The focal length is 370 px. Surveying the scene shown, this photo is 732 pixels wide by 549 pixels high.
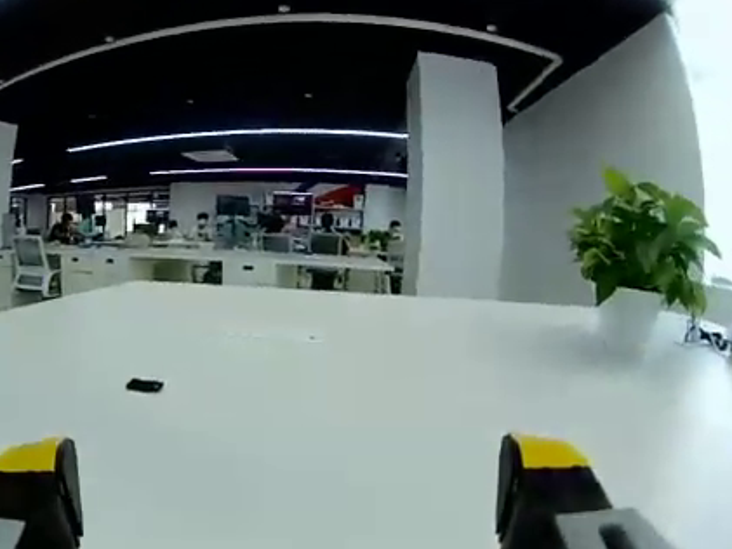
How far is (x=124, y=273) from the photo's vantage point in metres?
2.52

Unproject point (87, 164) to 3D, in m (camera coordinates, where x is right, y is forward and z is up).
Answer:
(-4.133, 4.191, 1.777)

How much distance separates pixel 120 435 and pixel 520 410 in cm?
45.3

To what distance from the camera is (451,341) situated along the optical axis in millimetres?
732

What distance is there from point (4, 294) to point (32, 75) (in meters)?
2.52

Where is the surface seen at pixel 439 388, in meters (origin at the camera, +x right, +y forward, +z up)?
(0.106, 0.486, -0.156)

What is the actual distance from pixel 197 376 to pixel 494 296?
295.7 centimetres

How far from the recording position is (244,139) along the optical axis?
15.390 feet

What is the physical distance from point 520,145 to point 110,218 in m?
5.48

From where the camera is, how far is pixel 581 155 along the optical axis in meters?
2.55

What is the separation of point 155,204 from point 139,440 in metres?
5.25

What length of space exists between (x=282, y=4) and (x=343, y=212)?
313.5cm

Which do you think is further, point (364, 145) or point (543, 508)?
point (364, 145)

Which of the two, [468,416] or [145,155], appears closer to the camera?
[468,416]

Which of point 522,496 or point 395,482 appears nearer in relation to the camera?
point 522,496

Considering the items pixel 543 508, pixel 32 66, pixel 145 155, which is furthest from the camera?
pixel 145 155

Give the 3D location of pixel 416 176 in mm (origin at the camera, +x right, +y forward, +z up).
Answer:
(456, 3072, 842)

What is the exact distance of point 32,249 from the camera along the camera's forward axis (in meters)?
2.25

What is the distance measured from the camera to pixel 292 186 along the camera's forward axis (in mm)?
4930

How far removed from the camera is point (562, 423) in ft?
1.22

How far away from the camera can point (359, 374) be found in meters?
0.51

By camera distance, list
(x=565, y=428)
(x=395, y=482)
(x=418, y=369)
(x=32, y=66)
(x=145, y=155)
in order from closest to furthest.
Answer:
(x=395, y=482)
(x=565, y=428)
(x=418, y=369)
(x=32, y=66)
(x=145, y=155)

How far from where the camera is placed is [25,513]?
38 mm
